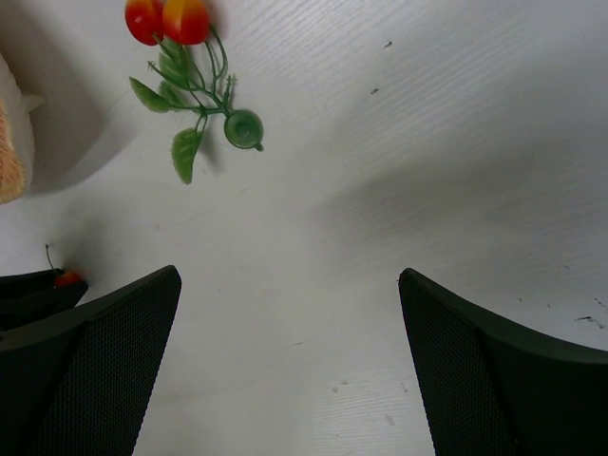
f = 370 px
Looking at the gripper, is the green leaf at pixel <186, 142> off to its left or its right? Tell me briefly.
With the gripper as reference, the green leaf at pixel <186, 142> sits to the left.
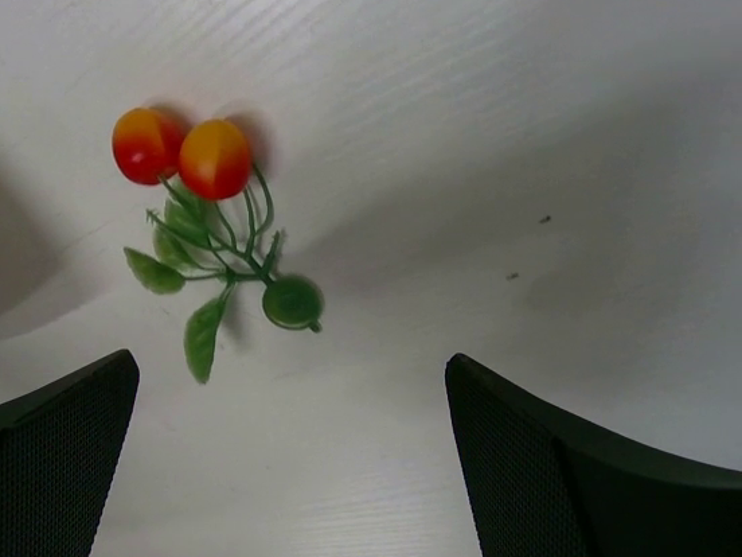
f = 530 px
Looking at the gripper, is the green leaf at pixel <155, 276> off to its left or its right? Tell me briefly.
With the gripper as reference, the green leaf at pixel <155, 276> sits to the left.
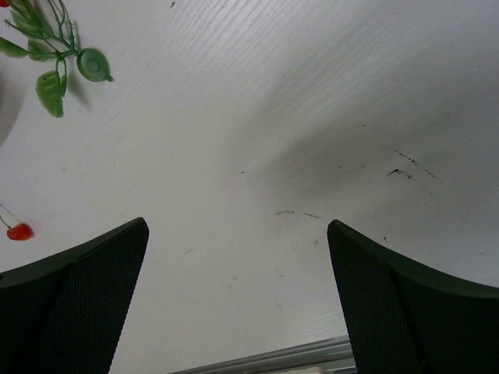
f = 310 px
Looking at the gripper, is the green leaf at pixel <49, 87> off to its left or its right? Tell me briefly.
With the gripper as reference, the green leaf at pixel <49, 87> sits to the left.
